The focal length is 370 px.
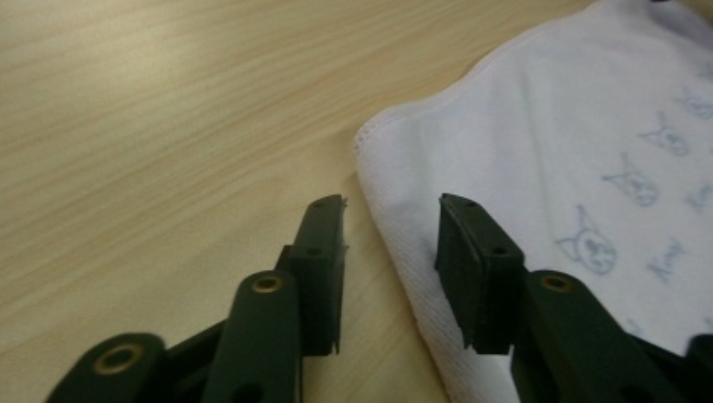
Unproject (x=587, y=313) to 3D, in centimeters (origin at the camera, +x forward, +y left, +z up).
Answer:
(6.1, -3.9, -1.9)

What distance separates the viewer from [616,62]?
0.733 feet

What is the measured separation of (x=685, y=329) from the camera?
0.128m

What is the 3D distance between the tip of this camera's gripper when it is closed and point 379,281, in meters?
0.019

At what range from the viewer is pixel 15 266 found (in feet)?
0.343

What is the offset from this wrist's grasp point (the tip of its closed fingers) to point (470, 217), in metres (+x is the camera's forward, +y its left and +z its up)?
(-0.027, -0.017, 0.004)

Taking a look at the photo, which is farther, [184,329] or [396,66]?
[396,66]

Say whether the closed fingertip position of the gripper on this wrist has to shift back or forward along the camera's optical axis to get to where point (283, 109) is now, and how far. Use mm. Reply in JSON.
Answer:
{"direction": "forward", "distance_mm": 43}

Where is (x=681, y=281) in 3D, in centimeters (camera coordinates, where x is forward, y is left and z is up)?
(14.5, -13.0, -3.2)

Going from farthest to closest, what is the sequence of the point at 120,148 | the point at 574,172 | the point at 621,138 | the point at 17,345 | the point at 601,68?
the point at 601,68 > the point at 621,138 > the point at 574,172 > the point at 120,148 > the point at 17,345

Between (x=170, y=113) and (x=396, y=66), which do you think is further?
(x=396, y=66)

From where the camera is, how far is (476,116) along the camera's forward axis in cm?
16.9

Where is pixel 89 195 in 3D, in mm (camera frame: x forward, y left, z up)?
(120, 88, 2)

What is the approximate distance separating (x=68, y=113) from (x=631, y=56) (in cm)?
30.3

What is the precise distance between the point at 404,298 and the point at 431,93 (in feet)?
0.363

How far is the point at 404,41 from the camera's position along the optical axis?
20.1cm

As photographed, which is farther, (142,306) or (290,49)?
(290,49)

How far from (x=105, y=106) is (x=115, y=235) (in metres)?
0.056

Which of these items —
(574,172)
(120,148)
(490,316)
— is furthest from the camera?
(574,172)

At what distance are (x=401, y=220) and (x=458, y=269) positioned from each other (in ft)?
0.099

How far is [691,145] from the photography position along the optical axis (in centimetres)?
19.3

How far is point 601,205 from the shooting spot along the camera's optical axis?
16.2cm

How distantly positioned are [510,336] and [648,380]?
0.093ft

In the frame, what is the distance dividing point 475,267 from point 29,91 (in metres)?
0.167

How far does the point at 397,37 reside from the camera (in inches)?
7.91

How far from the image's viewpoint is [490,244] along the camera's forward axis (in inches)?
2.97

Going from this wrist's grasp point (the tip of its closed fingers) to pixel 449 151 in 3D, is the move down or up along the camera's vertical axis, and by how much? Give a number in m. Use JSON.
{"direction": "up", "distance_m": 0.028}
